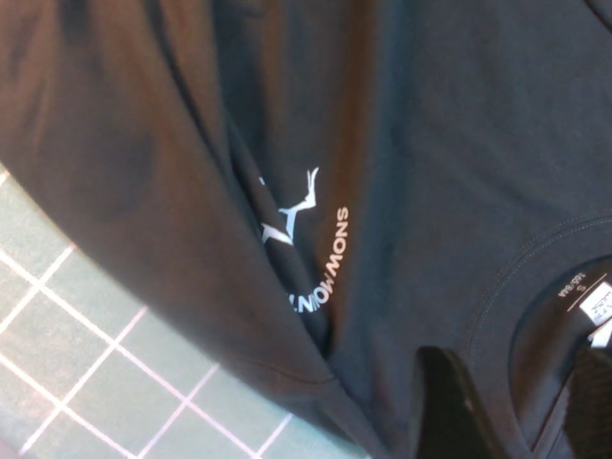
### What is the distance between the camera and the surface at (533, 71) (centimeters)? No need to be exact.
About 33 cm from the camera.

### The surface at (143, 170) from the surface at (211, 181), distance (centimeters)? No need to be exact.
Best guess: 4 cm.

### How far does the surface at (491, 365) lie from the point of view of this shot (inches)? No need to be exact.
Looks like 13 in.

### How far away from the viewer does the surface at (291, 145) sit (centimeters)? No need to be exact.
Estimated at 31 cm.

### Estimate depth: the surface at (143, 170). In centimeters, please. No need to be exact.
Roughly 30 cm from the viewpoint.

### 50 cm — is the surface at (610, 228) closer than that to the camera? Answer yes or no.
Yes

